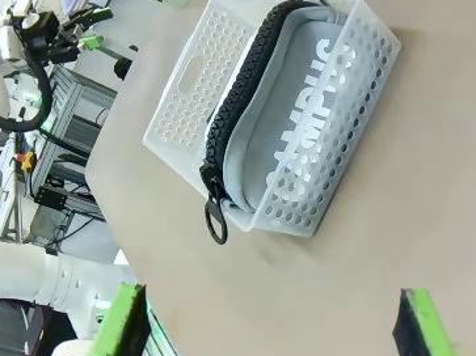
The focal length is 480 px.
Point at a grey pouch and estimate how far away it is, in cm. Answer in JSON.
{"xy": [249, 122], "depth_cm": 39.2}
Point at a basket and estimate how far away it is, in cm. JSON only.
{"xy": [349, 72], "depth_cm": 37.3}
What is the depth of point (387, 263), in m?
0.34
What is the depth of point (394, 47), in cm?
39.4
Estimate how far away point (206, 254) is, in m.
0.53
